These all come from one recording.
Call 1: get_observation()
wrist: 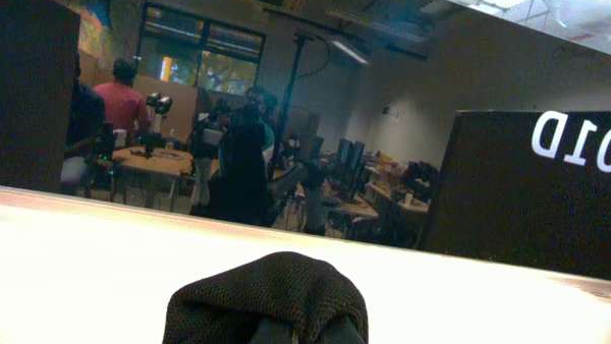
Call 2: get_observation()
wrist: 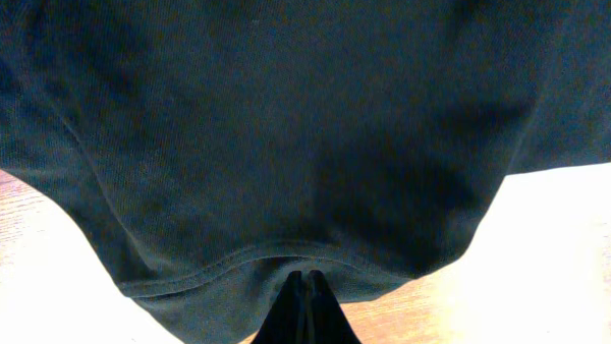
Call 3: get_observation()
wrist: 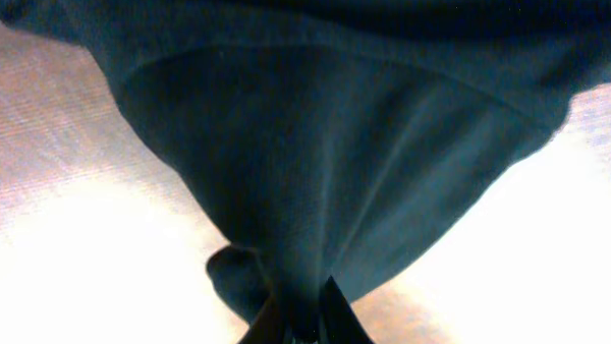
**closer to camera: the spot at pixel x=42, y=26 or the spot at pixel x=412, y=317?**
The spot at pixel x=42, y=26, I think.

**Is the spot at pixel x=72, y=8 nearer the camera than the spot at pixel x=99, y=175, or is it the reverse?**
Looks like the spot at pixel x=72, y=8.

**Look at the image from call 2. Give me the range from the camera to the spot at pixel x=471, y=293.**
The spot at pixel x=471, y=293 sits about 23.3 centimeters away.

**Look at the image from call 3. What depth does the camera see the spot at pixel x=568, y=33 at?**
Estimated at 15.0 centimeters.

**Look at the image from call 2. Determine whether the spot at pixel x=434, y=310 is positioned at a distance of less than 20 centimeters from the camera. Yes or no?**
no

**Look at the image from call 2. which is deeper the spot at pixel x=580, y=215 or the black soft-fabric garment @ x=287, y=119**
I think the spot at pixel x=580, y=215.

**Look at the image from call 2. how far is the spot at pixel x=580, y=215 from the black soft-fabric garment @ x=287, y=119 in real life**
Close to 19.0 centimeters.

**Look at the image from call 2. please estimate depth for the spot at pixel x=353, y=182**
Approximately 15.4 centimeters.

